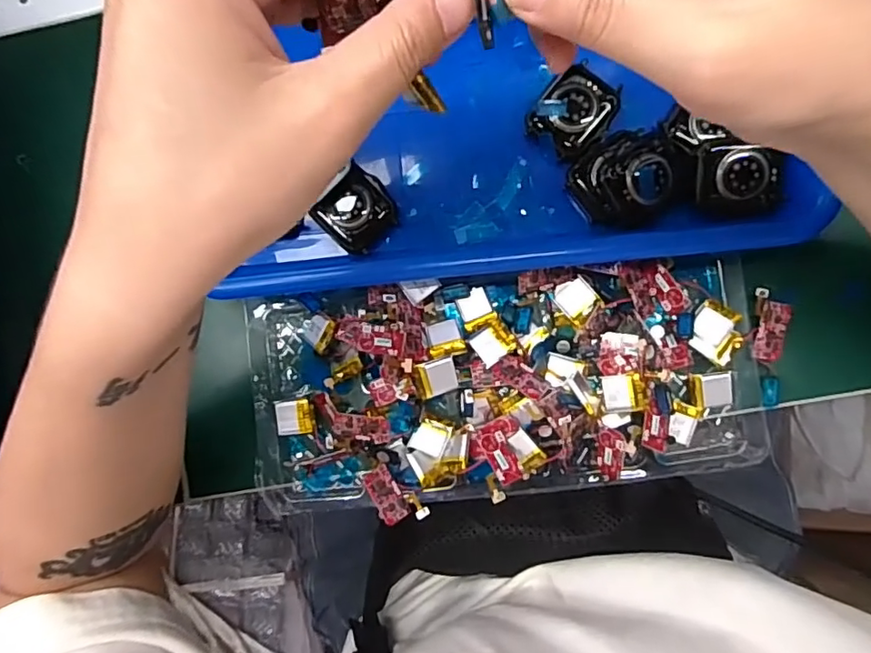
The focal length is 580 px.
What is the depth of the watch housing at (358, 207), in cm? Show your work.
Edges: (331, 182), (388, 235)
True size ≈ 4.1 cm
Size in pixels = sqrt((388 - 331)^2 + (235 - 182)^2) = 78 px
Distance from the camera = focal length * true size / size in pixels = 580 * 4.1 / 78 = 30.5 cm
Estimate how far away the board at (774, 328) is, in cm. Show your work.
Edges: (778, 301), (762, 364)
True size ≈ 3.3 cm
Size in pixels = sqrt((778 - 762)^2 + (364 - 301)^2) = 65 px
Distance from the camera = focal length * true size / size in pixels = 580 * 3.3 / 65 = 29.4 cm
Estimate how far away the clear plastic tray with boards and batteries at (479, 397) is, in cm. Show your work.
Edges: (252, 404), (770, 356)
True size ≈ 27.2 cm
Size in pixels = sqrt((770 - 252)^2 + (404 - 356)^2) = 520 px
Distance from the camera = focal length * true size / size in pixels = 580 * 27.2 / 520 = 30.3 cm
